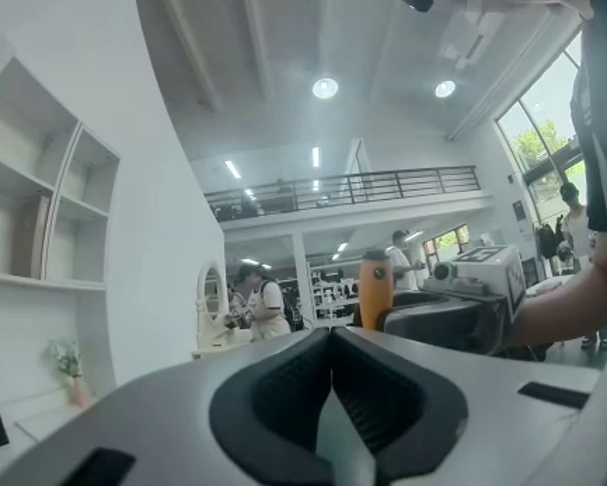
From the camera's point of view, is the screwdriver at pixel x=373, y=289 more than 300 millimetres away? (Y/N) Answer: N.
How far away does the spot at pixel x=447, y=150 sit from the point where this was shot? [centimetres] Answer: 495.2 centimetres.
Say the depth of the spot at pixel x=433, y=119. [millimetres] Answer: 4694 millimetres.
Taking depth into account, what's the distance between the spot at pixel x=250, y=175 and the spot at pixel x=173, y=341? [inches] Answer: 197.6 inches.
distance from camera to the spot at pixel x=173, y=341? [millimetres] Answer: 1422 millimetres.
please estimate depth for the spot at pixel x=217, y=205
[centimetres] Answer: 521.3 centimetres.
